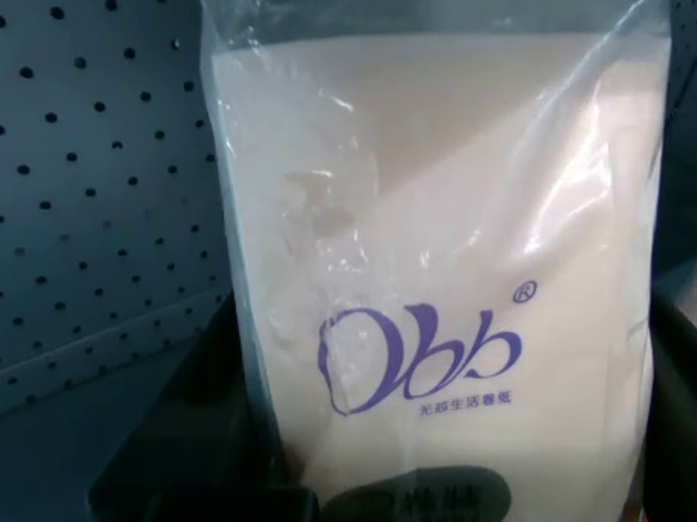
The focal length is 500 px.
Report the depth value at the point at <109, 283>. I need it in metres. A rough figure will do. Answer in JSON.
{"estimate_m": 0.39}
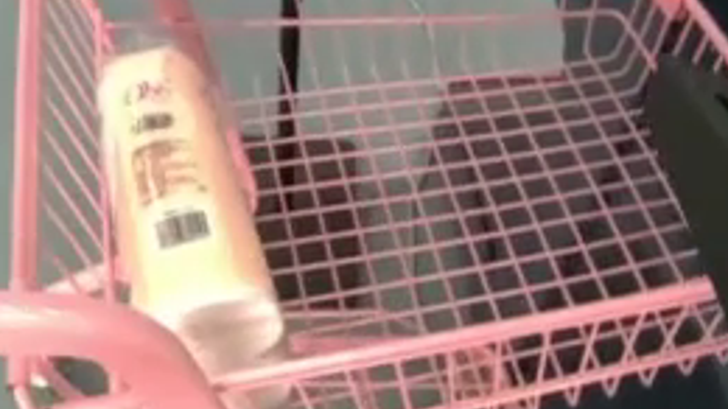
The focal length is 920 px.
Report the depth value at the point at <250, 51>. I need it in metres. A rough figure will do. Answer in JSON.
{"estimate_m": 1.67}
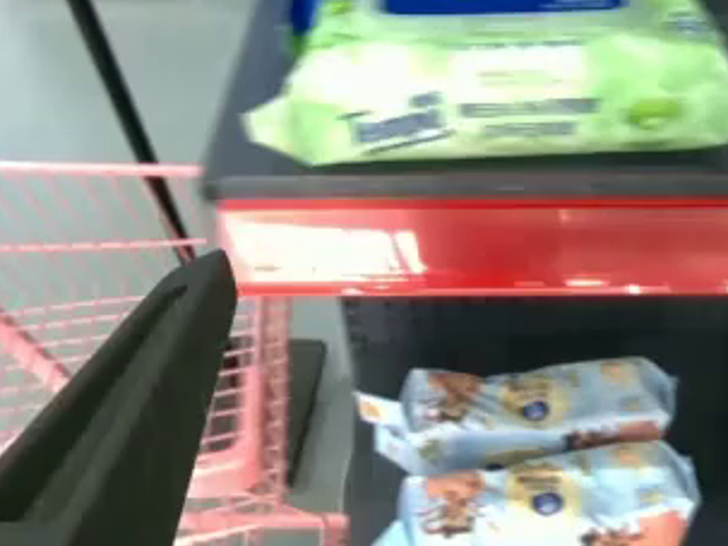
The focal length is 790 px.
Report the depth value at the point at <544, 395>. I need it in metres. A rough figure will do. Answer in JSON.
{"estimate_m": 0.64}
